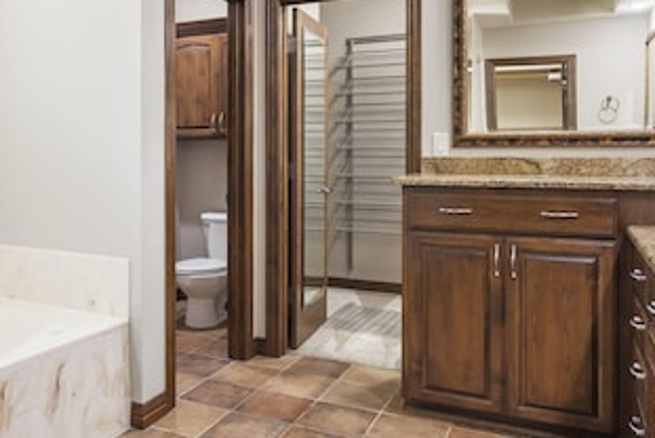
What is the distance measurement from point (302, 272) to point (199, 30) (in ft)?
5.87

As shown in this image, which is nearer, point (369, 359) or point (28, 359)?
point (28, 359)

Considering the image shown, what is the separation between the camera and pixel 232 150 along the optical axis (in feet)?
10.6

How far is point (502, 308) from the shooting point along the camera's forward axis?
256cm

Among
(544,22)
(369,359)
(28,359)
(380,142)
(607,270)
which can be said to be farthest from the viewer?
(380,142)

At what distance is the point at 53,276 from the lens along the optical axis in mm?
2581

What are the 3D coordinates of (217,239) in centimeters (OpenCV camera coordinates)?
(-75, 13, 408)

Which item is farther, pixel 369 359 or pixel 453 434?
pixel 369 359

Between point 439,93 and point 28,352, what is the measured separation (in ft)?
7.09

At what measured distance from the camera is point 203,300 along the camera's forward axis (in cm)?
387

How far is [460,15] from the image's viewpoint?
9.66ft

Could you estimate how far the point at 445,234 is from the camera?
262 centimetres

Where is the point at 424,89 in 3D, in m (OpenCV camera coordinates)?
(0.46, -0.64, 3.07)

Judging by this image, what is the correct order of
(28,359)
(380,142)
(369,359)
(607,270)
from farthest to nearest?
(380,142) > (369,359) > (607,270) > (28,359)

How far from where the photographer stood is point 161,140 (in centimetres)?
250

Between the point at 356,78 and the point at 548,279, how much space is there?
2.81 m

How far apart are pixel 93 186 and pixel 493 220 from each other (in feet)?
5.37

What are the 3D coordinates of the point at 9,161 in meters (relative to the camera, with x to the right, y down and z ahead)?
(-1.48, -0.27, 2.63)

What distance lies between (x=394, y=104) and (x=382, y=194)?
2.36 ft

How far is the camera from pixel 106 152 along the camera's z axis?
7.98ft

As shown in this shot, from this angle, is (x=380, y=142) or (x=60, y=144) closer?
(x=60, y=144)

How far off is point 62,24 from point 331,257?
10.3 feet

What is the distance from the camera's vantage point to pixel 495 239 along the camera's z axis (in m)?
2.54
